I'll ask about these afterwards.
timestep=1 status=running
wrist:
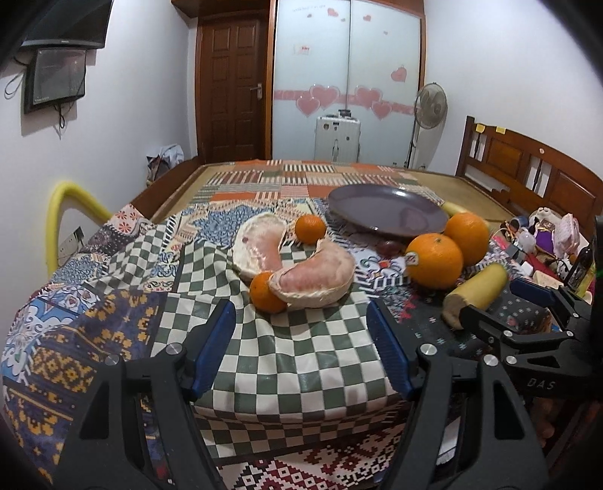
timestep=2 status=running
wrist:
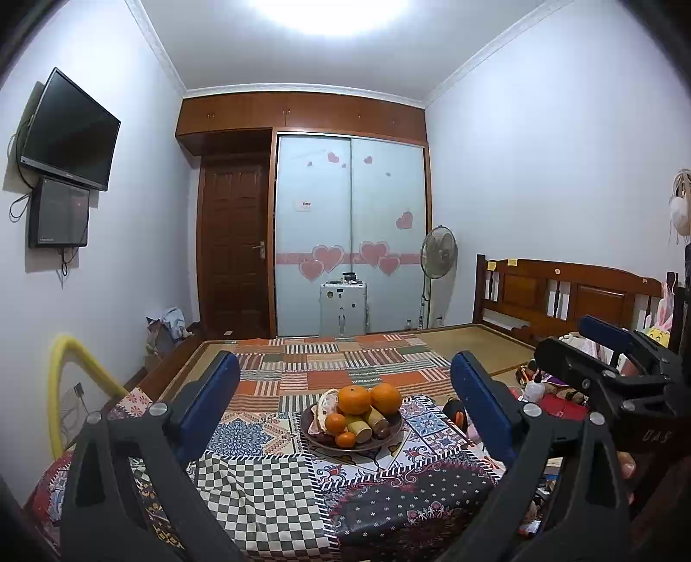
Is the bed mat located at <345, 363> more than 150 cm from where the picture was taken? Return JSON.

{"value": false}

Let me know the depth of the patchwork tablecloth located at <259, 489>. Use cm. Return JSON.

{"value_cm": 28.5}

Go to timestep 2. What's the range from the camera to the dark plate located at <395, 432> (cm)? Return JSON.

{"value_cm": 41.0}

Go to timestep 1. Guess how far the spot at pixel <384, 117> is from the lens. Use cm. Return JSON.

{"value_cm": 194.4}

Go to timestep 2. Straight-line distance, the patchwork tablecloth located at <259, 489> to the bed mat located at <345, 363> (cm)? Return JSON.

{"value_cm": 94.8}

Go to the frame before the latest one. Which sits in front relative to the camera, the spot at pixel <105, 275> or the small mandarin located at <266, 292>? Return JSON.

{"value": "small mandarin located at <266, 292>"}

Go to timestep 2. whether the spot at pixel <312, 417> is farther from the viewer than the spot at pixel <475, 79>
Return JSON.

{"value": false}

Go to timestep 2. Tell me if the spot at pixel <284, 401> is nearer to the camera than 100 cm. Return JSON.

{"value": true}

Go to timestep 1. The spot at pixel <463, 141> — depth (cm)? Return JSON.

{"value_cm": 135.4}

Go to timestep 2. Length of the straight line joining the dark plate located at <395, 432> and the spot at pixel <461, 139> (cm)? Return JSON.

{"value_cm": 226.2}

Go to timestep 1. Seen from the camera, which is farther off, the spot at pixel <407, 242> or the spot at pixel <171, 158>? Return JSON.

{"value": "spot at pixel <171, 158>"}

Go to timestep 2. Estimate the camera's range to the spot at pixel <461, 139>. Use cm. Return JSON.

{"value_cm": 188.9}

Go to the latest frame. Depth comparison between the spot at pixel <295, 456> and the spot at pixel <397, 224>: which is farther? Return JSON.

{"value": "spot at pixel <397, 224>"}

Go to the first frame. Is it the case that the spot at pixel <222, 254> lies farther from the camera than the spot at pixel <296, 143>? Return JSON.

{"value": false}

